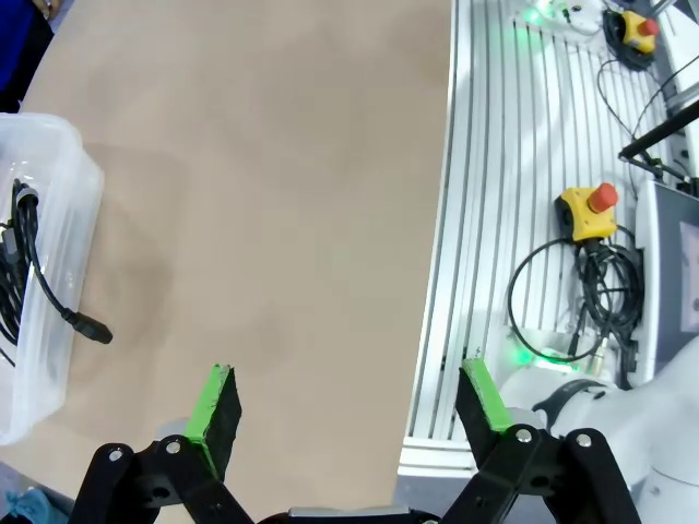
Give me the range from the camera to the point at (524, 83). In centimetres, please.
roughly 60.9 cm
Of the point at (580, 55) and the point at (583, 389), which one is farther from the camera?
the point at (580, 55)
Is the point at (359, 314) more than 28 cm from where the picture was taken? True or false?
true
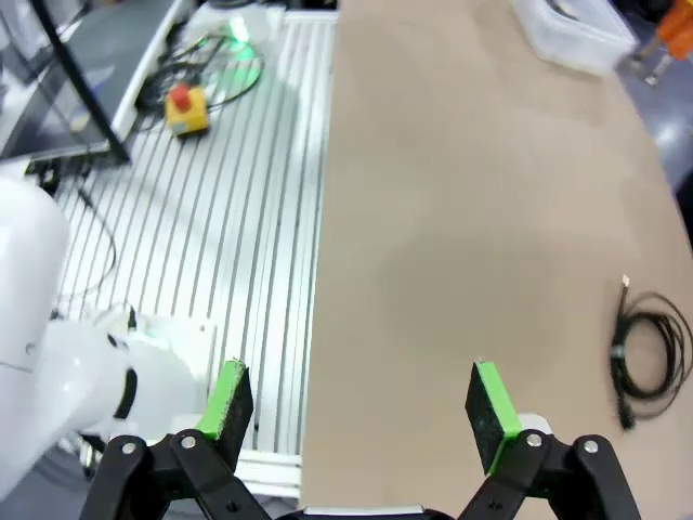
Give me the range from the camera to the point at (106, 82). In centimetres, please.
roughly 67.7 cm
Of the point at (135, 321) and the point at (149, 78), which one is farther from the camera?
the point at (149, 78)
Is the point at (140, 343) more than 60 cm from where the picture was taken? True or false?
false
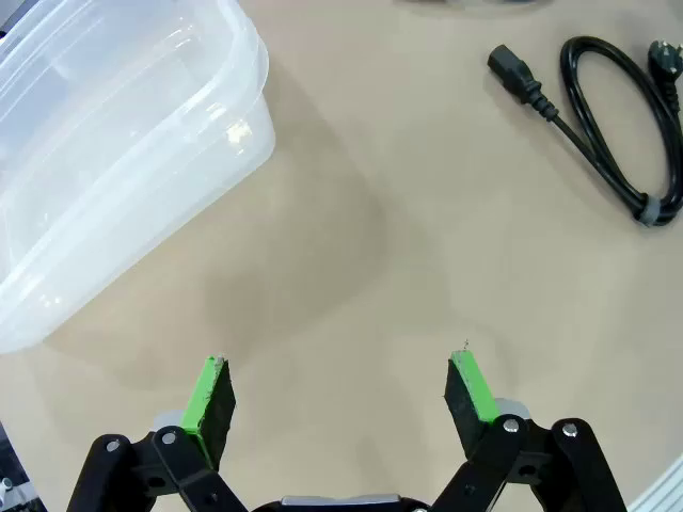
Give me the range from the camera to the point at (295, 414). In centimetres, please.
roughly 24.1 cm
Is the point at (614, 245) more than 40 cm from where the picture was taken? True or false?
false
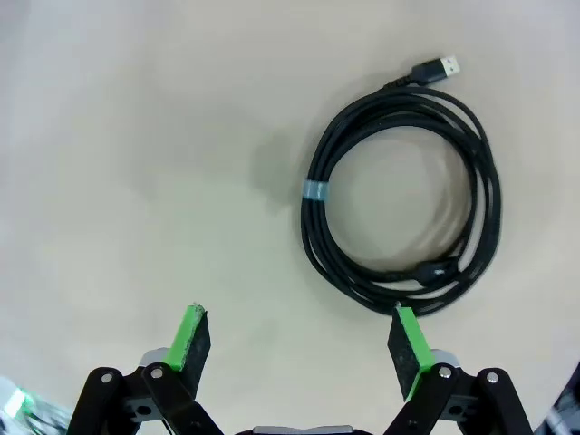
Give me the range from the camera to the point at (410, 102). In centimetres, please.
roughly 18.8 cm
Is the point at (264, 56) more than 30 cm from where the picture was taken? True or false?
false
